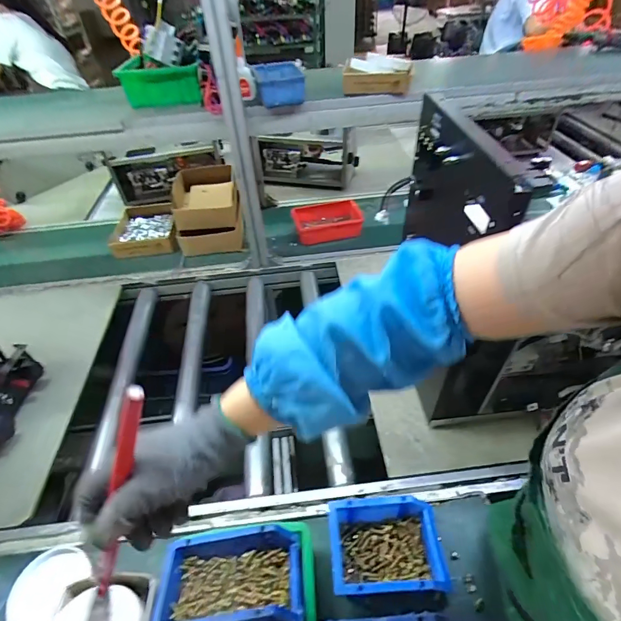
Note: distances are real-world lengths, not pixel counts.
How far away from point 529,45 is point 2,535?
5.528 feet

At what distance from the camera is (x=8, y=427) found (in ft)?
2.21

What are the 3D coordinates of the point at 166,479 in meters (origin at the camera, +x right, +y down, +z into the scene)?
(-0.109, 0.129, 0.281)

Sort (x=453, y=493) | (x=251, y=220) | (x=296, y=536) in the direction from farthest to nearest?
(x=251, y=220), (x=453, y=493), (x=296, y=536)

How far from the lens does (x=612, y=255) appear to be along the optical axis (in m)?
0.21

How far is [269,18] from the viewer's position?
61.76 inches

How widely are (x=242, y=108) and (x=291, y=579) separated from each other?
78.1 cm

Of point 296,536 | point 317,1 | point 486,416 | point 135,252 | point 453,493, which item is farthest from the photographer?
point 317,1

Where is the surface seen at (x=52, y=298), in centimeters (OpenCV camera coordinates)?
(-67.5, -3.1, 96.8)

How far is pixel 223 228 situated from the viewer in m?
1.02

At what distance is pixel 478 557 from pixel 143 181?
4.186ft

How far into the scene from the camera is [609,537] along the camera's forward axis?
209 mm

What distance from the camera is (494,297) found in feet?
0.90

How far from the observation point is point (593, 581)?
0.686 ft

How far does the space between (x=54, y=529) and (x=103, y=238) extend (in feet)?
2.60

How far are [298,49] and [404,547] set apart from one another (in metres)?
2.09

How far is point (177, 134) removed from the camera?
0.79m

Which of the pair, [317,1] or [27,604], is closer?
[27,604]

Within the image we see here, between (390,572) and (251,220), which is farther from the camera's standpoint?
(251,220)

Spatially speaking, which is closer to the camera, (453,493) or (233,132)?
(453,493)

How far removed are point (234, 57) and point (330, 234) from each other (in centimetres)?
49.5

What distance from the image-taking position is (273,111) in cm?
74.9

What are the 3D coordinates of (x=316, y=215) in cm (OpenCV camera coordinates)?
(2.0, -28.7, 112.1)
